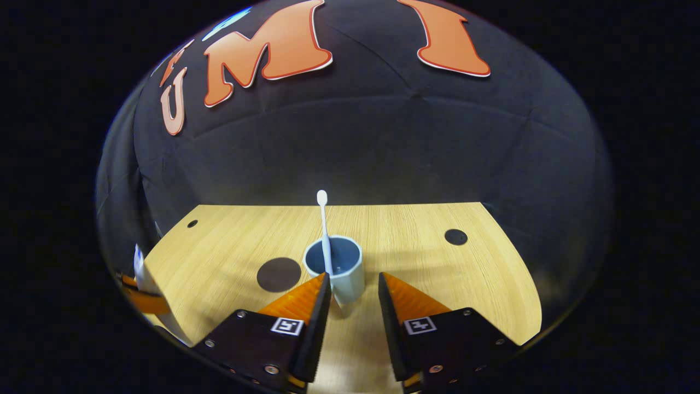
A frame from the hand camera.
1. please estimate depth for point (320,185)
The distance from the camera to point (320,185) comes out to 437mm.
2. please estimate depth for point (429,194)
The distance from the camera to point (429,194) comes out to 415mm.
3. please estimate depth for point (217,238)
The distance from the camera to point (217,238) comes out to 393mm.
4. please estimate depth for point (470,106)
The distance from the camera to point (470,106) comes out to 243mm.
